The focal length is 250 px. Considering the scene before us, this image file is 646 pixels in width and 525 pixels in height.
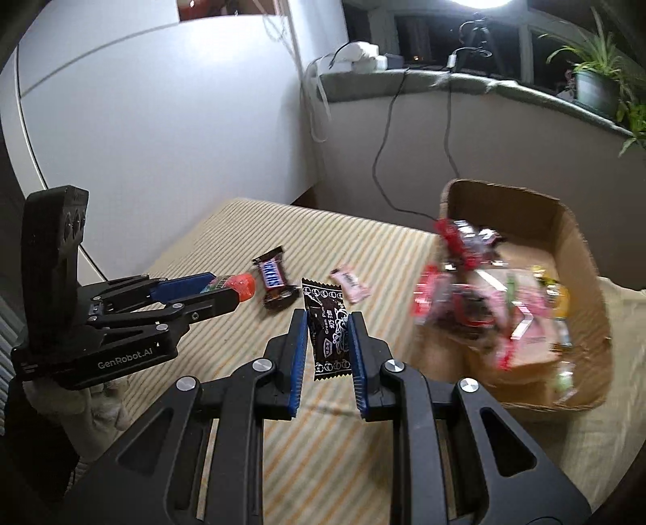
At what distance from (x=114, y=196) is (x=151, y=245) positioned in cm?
11.7

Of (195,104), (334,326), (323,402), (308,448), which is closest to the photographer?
(334,326)

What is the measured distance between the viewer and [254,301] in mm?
269

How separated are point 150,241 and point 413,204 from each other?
0.603 metres

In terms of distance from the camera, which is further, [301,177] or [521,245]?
[301,177]

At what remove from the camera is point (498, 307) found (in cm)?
13.4

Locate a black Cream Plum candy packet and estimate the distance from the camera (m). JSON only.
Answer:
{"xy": [329, 329], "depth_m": 0.119}

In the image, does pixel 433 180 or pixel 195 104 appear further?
pixel 433 180

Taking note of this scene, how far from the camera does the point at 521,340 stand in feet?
0.399

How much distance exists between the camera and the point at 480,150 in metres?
0.434

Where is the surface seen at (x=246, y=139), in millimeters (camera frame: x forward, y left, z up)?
(487, 173, 254)

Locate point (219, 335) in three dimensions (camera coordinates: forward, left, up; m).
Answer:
(0.239, 0.112, -0.085)

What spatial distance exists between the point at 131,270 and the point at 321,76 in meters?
0.613

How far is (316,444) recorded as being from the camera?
0.488 ft

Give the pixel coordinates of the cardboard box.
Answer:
(581,258)

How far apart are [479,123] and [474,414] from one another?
554mm

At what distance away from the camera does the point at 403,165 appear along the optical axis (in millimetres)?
556

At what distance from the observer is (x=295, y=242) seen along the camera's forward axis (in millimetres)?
332

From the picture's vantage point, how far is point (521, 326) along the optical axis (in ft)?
0.426
